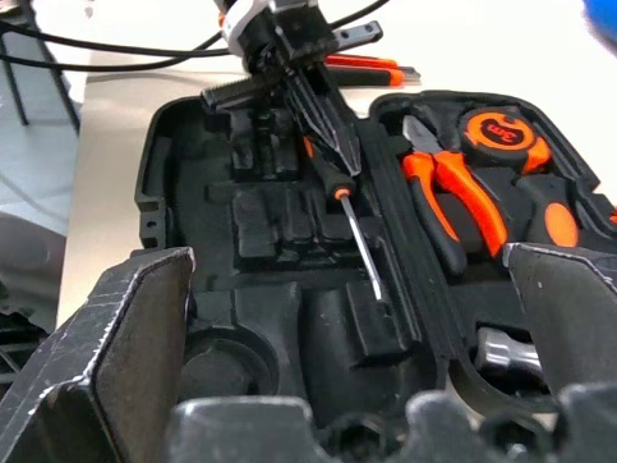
[request] Compare the depth of the surface at <143, 177> and the surface at <196, 67>. Which is farther?
(1) the surface at <143, 177>
(2) the surface at <196, 67>
[reply] (2) the surface at <196, 67>
[request] Compare the depth of the orange-and-black screwdriver at <335, 177> and the surface at <141, 274>. Which is farther?
(1) the surface at <141, 274>
(2) the orange-and-black screwdriver at <335, 177>
[reply] (2) the orange-and-black screwdriver at <335, 177>
[request] Compare the depth of the surface at <383, 150> and the surface at <313, 283>. Which is farther?
(1) the surface at <313, 283>
(2) the surface at <383, 150>
[reply] (2) the surface at <383, 150>
[request] Compare the depth of the surface at <414, 76> and the surface at <581, 55>. Which is farther?
(1) the surface at <414, 76>
(2) the surface at <581, 55>
[reply] (2) the surface at <581, 55>
